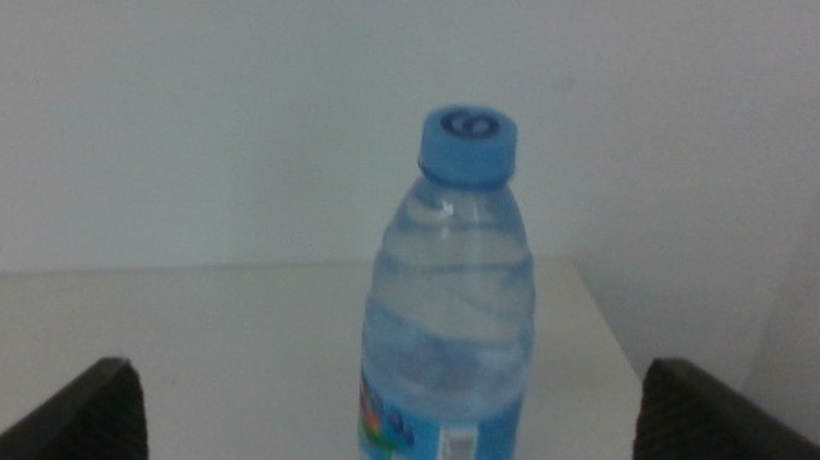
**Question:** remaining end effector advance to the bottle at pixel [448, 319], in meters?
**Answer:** The bottle at pixel [448, 319]: 0.156 meters.

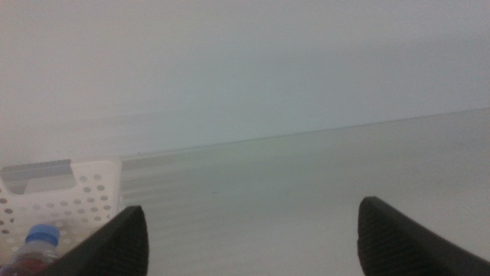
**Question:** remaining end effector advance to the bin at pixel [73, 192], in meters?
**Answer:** The bin at pixel [73, 192]: 0.257 meters.

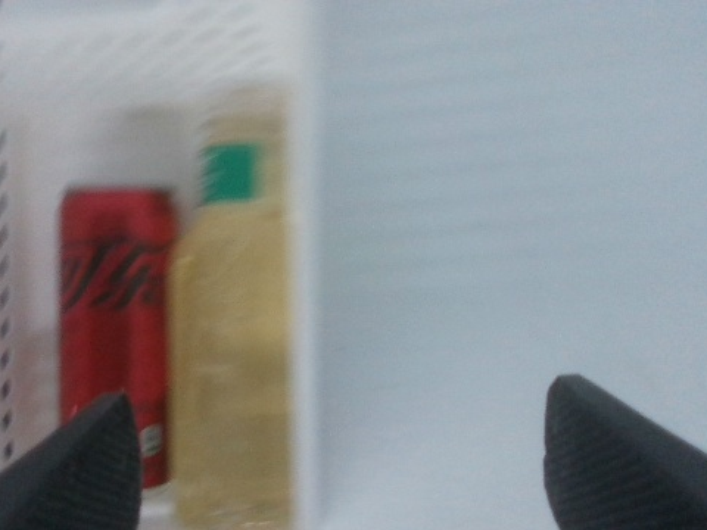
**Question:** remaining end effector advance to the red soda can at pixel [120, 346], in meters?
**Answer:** The red soda can at pixel [120, 346]: 0.169 meters.

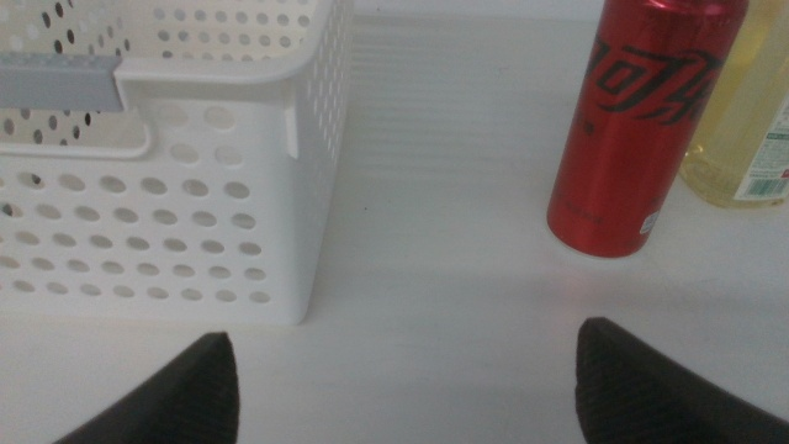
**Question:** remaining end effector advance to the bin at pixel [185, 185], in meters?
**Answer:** The bin at pixel [185, 185]: 0.098 meters.

